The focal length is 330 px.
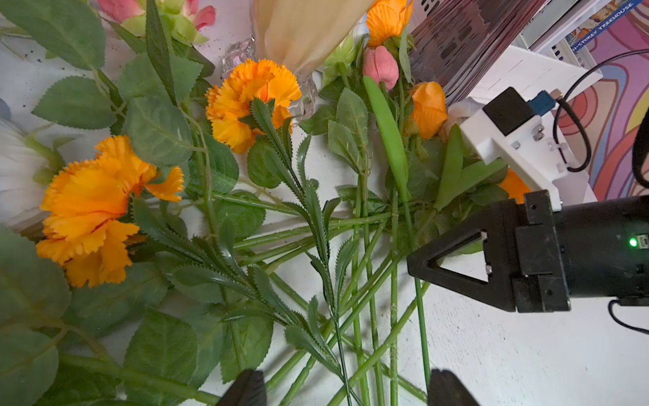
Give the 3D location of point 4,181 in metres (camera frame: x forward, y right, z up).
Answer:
(0.161, -0.148, 0.009)

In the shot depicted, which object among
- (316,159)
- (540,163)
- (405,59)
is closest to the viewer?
(540,163)

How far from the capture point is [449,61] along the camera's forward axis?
1.146 feet

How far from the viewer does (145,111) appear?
178mm

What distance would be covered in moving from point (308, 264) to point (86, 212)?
0.149 meters

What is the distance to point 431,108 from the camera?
0.346 m

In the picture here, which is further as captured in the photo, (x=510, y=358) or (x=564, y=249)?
(x=510, y=358)

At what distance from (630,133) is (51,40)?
794mm

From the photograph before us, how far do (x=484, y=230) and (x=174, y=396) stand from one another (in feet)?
0.680

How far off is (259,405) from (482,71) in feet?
1.249

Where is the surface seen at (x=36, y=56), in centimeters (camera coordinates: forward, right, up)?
(23.5, -19.5, 9.3)

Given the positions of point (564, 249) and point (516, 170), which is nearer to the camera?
point (564, 249)

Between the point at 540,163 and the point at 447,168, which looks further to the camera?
the point at 447,168

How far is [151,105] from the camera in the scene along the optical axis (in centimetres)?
17.9

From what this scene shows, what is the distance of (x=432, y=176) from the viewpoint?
1.080ft

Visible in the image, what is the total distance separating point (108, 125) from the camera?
0.739 feet

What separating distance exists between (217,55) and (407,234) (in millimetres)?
231

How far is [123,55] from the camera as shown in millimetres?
265

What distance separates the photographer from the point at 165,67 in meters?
0.188

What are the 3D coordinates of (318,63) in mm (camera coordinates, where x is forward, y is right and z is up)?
(261, -4, 103)

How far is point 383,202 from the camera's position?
0.308 metres

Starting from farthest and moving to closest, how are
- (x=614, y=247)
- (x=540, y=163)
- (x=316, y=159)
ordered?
(x=316, y=159)
(x=540, y=163)
(x=614, y=247)

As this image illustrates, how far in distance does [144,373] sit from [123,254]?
2.30 inches
